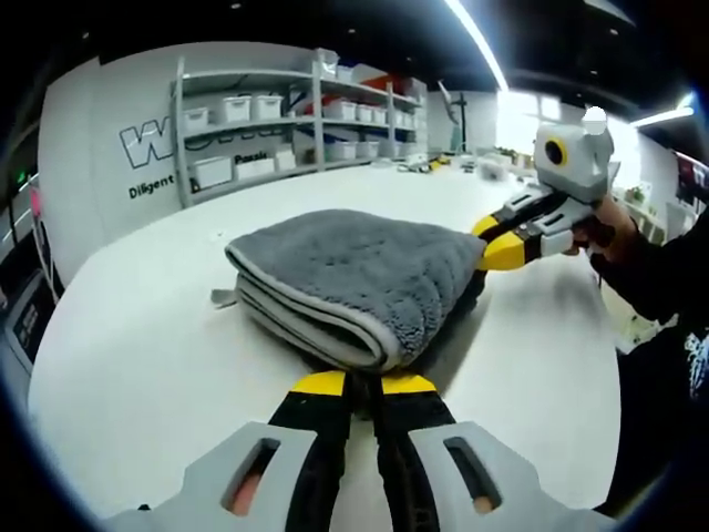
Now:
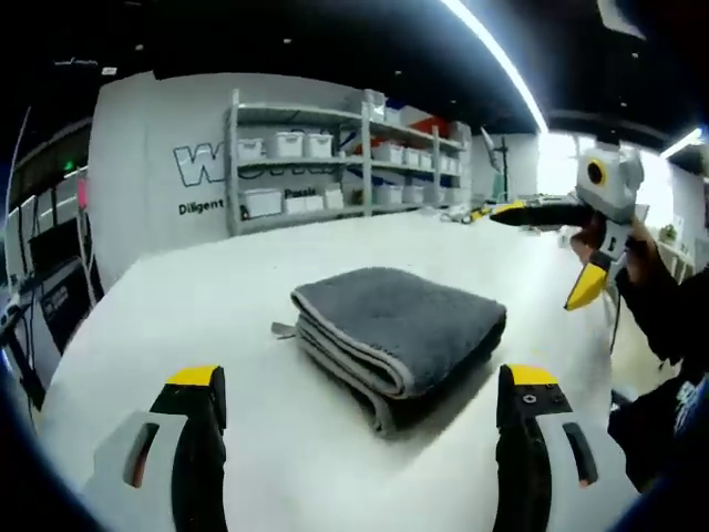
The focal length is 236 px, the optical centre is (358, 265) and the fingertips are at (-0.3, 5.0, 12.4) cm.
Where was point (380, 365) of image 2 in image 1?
[343, 325]
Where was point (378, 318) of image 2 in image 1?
[332, 266]
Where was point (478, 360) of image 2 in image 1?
[464, 309]
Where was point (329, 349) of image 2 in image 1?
[273, 311]
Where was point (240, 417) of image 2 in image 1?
[183, 411]
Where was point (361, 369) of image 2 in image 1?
[317, 333]
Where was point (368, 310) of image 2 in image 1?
[317, 257]
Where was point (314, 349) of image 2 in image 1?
[259, 314]
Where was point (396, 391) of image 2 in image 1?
[374, 362]
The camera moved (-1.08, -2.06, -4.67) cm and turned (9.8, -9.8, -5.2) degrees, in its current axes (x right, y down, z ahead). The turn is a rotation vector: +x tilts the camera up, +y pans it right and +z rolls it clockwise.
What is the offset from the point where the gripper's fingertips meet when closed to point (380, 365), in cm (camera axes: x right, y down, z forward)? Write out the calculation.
In image 1: (343, 325)
Lens distortion: too large to triangulate
Estimated depth ≈ 15.1 cm
Right of the camera ≈ 1.5 cm
Down from the camera ≈ 6.8 cm
From the fingertips = (right, down, depth) - fingertips = (1.5, 6.8, 15.1) - (-0.3, 5.0, 12.4) = (1.8, 1.8, 2.7) cm
If I closed now, would that point be between the fingertips? no
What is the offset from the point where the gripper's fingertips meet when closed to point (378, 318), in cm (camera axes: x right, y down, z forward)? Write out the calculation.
In image 1: (332, 266)
Lens distortion: too large to triangulate
Estimated depth ≈ 20.0 cm
Right of the camera = (x - centre x) × depth / focal length = (378 - 358) × 20.0 / 236 = 1.7 cm
Down from the camera = (y - centre y) × depth / focal length = (318 - 265) × 20.0 / 236 = 4.5 cm
From the fingertips = (right, down, depth) - fingertips = (1.7, 4.5, 20.0) - (-0.3, 5.0, 12.4) = (2.0, -0.5, 7.6) cm
If I closed now, would that point be between the fingertips? no
